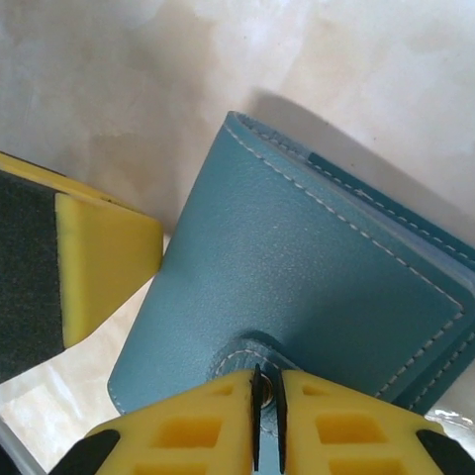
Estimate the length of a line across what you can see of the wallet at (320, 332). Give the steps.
Physical span ≈ 7.8 cm
Opposite edges: (166, 255), (442, 393)
Span in pixels = sqrt((442 - 166)^2 + (393 - 255)^2) = 309 px
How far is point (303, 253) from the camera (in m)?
0.088
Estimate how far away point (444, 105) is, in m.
0.085
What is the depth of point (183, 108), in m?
0.117
